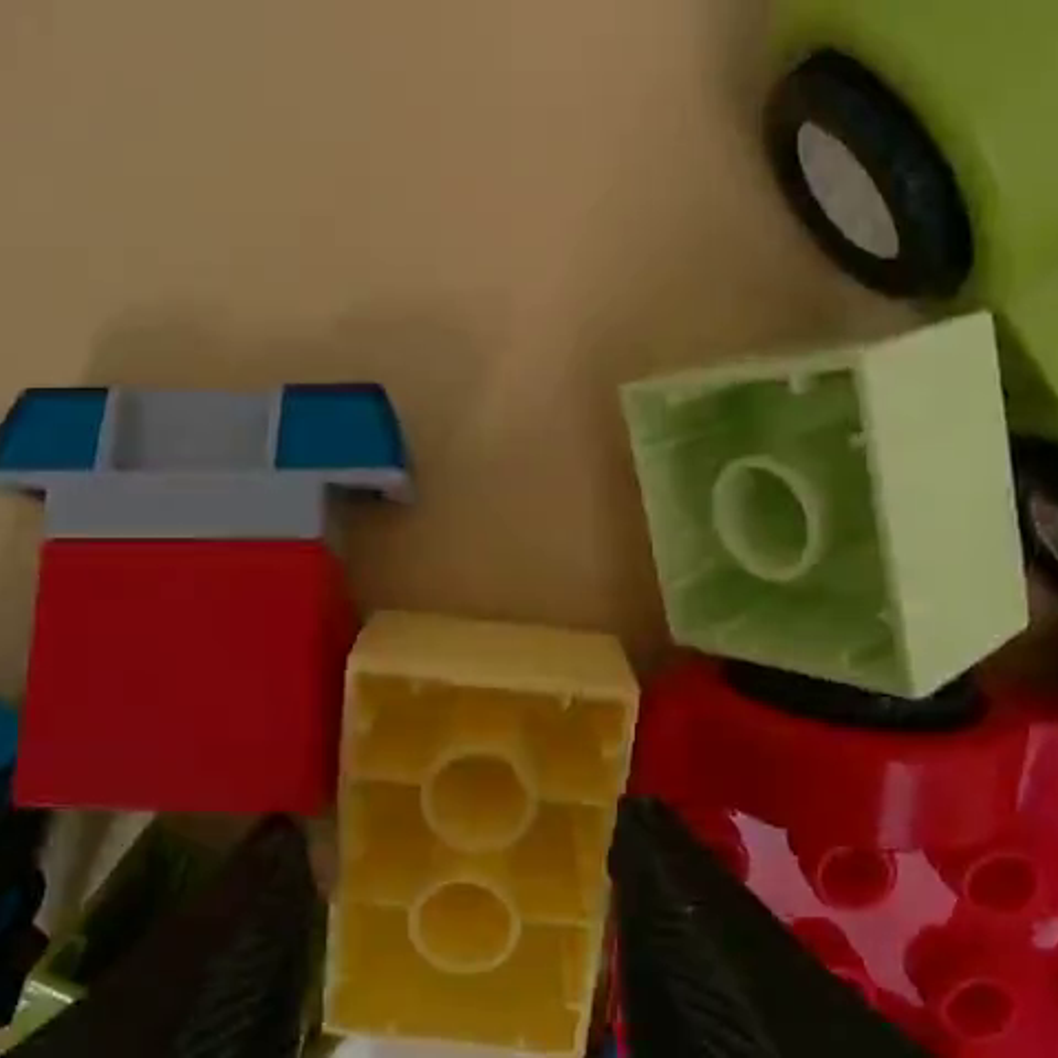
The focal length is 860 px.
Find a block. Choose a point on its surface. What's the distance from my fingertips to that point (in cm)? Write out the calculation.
Where the fingertips would meet: pixel (464, 849), depth ≈ 9.5 cm
Block: pixel (488, 732), depth ≈ 9.0 cm
Ahead = object depth - fingertip depth = 9.0 - 9.5 = -0.5 cm
Right of the fingertips ≈ 0.2 cm
Down from the fingertips ≈ -1.4 cm
Total distance = sqrt(ahead^2 + right^2 + down^2) = sqrt((-0.5)^2 + 0.2^2 + (-1.4)^2) = 1.5 cm
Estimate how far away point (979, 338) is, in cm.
7.8
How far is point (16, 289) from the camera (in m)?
0.112
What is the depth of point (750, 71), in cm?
10.0
